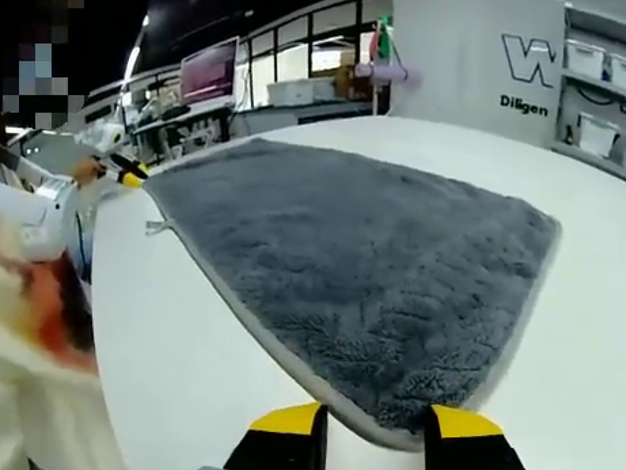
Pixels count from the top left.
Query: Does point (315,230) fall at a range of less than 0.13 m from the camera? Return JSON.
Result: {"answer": false}
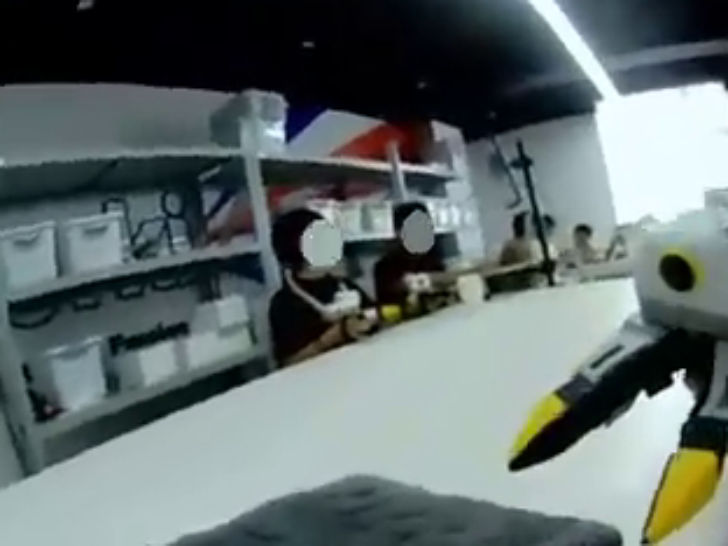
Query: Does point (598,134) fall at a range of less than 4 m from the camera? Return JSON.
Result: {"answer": false}
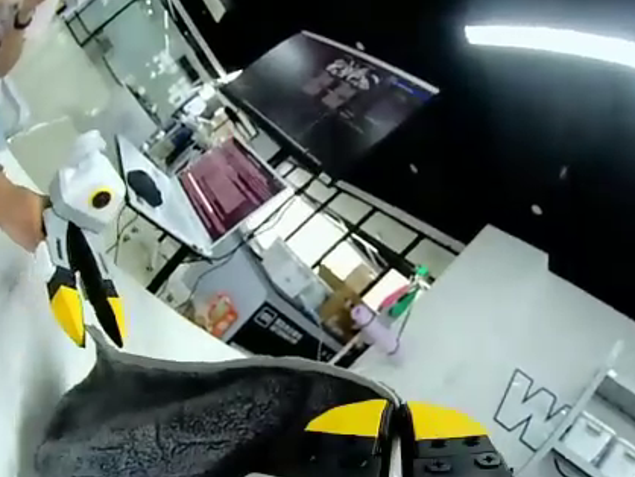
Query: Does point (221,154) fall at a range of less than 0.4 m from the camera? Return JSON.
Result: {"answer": false}
